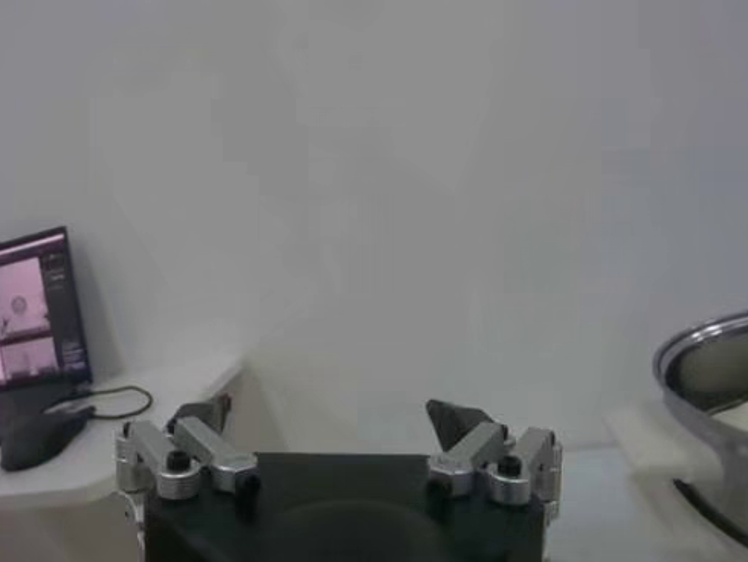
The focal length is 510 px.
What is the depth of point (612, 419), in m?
0.37
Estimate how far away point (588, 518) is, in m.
0.54
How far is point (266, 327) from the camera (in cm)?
76.3
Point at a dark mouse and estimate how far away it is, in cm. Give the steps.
Pixel: (41, 436)
Endpoints: (2, 458), (94, 412)
Span in the image = √((94 - 2)² + (458 - 412)²) = 103 px
Physical span ≈ 11.9 cm
Depth = focal length · physical span / span in the image = 510 · 11.9 / 103 = 58.9 cm
